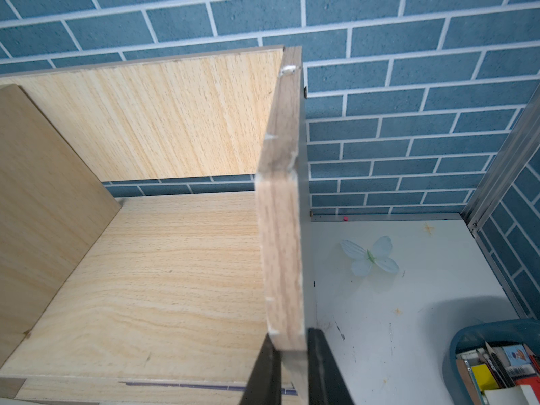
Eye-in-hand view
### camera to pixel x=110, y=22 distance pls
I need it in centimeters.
~34.2 centimeters.

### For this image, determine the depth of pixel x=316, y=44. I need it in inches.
~12.8 inches.

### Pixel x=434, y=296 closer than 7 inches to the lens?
Nope.

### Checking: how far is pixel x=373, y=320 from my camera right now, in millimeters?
~368 millimeters.

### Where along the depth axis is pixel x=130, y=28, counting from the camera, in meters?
~0.344 meters.

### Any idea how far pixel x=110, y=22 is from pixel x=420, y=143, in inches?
~20.8 inches.

